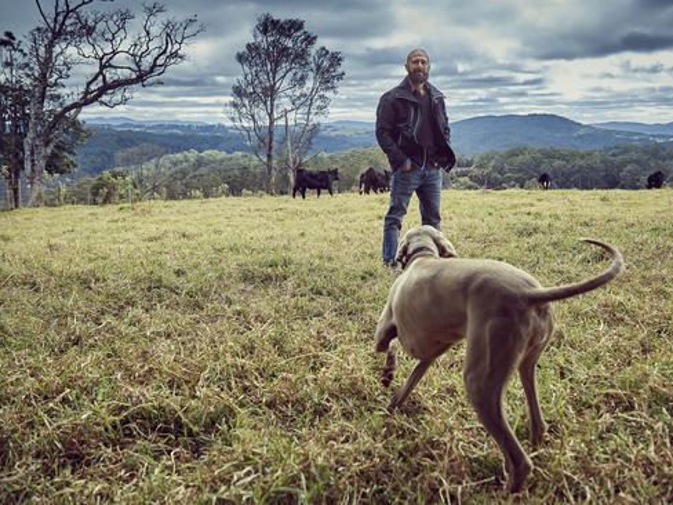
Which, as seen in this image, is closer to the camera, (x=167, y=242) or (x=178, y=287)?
(x=178, y=287)

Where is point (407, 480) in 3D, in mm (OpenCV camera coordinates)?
(341, 1087, 2258)

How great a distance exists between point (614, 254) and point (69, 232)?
36.4 feet

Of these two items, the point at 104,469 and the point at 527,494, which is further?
the point at 104,469

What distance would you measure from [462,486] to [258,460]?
38.5 inches

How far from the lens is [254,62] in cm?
2793

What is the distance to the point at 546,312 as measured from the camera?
202 centimetres

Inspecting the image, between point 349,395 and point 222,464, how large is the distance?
92cm

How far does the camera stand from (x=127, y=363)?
11.4 feet

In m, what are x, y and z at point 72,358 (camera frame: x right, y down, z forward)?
(-1.94, 0.78, 3.62)

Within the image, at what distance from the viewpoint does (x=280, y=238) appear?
28.8 ft

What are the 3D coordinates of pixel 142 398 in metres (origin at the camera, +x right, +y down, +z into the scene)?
(-1.17, 0.88, 2.96)

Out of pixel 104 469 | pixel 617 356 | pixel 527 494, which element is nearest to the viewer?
pixel 527 494

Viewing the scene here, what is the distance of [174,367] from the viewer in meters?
3.38

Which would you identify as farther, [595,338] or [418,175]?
[418,175]

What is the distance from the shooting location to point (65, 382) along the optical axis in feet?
10.6

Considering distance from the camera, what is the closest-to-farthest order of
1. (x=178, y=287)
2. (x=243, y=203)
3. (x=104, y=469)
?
(x=104, y=469) < (x=178, y=287) < (x=243, y=203)

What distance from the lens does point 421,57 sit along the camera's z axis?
221 inches

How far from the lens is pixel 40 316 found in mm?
4617

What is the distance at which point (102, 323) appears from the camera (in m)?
4.35

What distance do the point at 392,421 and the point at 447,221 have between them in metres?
7.84

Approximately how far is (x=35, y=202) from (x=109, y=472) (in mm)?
21444

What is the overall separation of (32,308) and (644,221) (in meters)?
9.88
